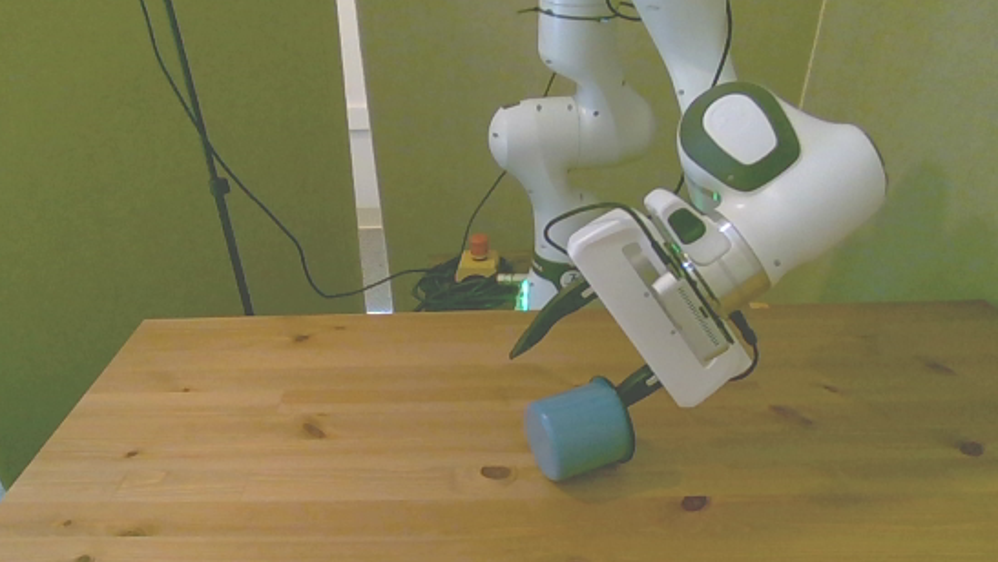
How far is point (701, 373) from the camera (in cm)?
66.6
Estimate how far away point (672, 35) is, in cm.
74.1
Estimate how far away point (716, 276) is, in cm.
60.9
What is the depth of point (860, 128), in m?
0.591
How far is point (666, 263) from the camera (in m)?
0.628
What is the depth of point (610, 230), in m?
0.618
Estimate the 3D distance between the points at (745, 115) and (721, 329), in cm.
18.4
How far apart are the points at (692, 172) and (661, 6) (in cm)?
19.5
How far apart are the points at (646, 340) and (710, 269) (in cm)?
8.6
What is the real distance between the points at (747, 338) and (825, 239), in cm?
11.2
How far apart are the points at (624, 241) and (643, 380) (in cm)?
13.5
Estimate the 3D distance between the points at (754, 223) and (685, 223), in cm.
5.8
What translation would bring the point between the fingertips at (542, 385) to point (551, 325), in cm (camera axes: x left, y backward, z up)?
-0.5, 3.2, 5.6
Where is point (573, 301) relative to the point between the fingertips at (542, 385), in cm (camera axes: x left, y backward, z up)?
-2.4, 4.1, 7.7
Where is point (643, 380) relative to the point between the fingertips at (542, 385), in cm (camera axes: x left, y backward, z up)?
-9.3, 1.6, 0.6
